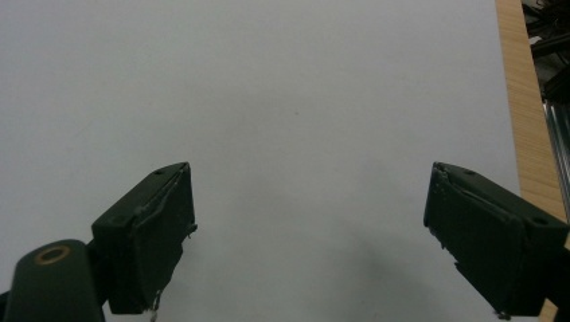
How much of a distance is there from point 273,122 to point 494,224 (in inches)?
4.16

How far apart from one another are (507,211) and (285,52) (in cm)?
14.5

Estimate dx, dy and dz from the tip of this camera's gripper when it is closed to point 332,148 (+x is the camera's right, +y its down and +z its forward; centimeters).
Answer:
(1.5, -1.3, 3.4)

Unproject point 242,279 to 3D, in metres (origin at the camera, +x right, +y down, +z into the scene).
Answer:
(-0.016, 0.046, 0.112)

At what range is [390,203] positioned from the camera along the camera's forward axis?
0.443 ft

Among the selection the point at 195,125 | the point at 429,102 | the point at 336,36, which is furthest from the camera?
the point at 336,36

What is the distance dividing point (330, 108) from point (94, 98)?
0.400 feet

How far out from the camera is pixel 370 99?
16.5 cm

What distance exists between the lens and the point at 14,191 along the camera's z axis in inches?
4.74

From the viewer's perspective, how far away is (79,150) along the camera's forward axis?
5.20 inches

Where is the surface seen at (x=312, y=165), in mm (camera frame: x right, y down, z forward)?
(13, 2, 141)

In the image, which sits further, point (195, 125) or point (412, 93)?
point (412, 93)

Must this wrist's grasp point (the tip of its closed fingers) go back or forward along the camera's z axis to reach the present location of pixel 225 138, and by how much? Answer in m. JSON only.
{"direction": "forward", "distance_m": 0.031}

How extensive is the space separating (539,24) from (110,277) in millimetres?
1894

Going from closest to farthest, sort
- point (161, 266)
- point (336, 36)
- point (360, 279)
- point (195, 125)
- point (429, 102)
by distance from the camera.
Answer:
1. point (161, 266)
2. point (360, 279)
3. point (195, 125)
4. point (429, 102)
5. point (336, 36)

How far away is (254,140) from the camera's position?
14.4 cm

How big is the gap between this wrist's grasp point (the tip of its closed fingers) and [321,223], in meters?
0.026

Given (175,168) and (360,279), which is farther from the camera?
(360,279)

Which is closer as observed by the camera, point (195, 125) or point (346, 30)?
point (195, 125)

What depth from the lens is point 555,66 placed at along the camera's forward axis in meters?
1.251

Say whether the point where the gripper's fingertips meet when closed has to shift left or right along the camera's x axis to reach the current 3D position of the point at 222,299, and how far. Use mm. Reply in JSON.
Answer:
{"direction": "left", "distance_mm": 32}

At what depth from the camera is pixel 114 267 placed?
61mm

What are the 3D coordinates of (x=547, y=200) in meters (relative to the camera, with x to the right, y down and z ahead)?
(0.146, 0.022, 0.161)

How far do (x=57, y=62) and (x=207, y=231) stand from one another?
129 millimetres

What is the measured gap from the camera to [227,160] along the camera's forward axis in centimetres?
13.7

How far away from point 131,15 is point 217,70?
73mm

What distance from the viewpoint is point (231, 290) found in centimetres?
11.0
